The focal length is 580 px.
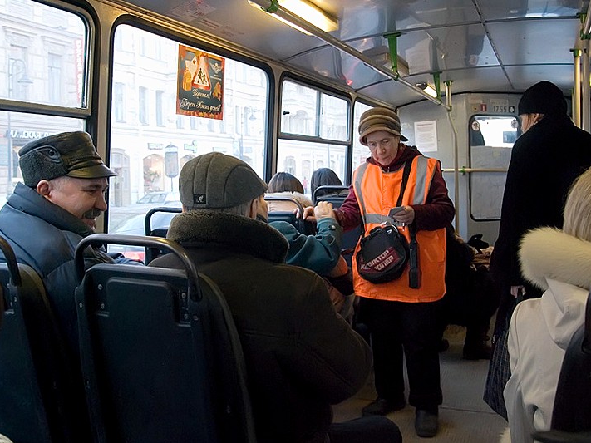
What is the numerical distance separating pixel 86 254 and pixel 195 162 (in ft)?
1.48

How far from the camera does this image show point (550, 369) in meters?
1.28

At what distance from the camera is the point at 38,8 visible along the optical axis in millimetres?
2645

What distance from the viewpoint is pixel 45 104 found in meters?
2.68

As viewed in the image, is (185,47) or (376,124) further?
(185,47)

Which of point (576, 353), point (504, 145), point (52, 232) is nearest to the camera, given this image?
point (576, 353)

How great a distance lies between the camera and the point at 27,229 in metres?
1.75

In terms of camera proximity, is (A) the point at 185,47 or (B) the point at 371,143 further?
(A) the point at 185,47

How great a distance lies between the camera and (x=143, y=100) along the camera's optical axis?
3.28 metres

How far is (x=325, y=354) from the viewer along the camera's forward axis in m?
1.39

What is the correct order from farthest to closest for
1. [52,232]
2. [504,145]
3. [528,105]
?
[504,145]
[528,105]
[52,232]

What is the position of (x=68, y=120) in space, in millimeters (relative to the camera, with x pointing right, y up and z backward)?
(-1112, 497, -2851)

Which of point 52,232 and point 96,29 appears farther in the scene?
point 96,29

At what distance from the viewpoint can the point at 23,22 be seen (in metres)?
2.60

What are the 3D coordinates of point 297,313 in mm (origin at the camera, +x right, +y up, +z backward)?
(4, -215, -1361)

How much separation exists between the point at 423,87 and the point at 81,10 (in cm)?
407

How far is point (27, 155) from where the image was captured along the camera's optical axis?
1999 mm

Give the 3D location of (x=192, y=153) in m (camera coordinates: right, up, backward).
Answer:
(-0.66, 0.44, -3.73)

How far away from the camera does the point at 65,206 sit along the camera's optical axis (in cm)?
205

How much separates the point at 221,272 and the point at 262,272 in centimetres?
10

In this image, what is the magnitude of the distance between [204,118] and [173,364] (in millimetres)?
2634

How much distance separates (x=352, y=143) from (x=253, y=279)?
493 centimetres

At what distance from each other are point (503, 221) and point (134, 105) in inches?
79.4
